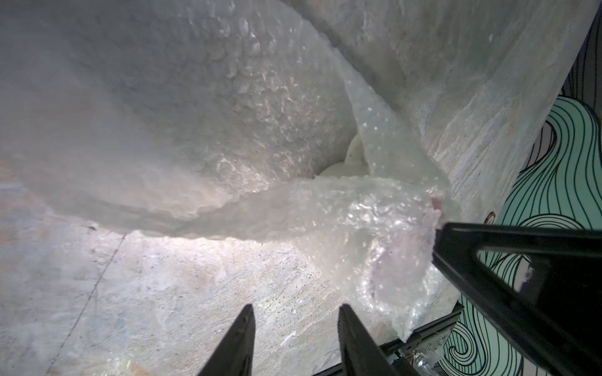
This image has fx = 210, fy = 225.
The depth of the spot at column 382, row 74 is 19.4 centimeters.
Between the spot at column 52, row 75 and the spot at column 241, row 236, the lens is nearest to the spot at column 52, row 75.
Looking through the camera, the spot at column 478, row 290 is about 9.2 centimeters away.
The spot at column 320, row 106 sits 17.2 centimeters from the camera.
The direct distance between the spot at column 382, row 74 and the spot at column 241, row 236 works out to 18.5 centimeters.
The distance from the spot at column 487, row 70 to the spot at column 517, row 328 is 32.0 centimeters.
